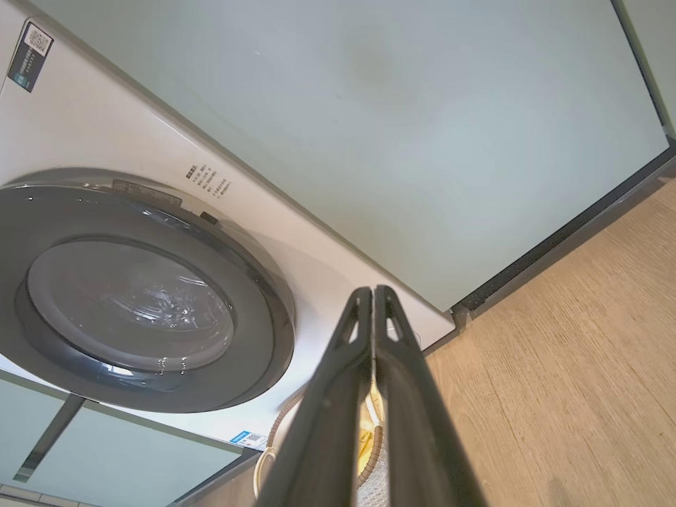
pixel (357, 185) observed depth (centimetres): 43.6
